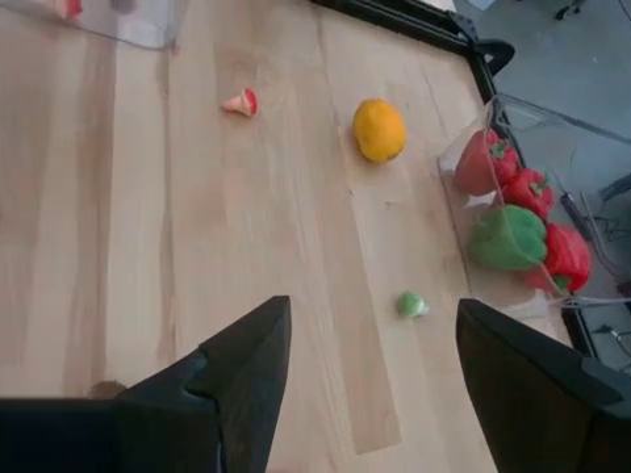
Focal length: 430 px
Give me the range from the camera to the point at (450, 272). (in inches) 19.4 inches
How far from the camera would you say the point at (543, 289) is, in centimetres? 48.4 centimetres
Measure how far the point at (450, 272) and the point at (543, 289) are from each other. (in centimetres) 11.2 centimetres
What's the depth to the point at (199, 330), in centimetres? 34.2 centimetres
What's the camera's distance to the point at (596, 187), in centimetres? 262.7 centimetres
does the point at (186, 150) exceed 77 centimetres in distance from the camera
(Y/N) N
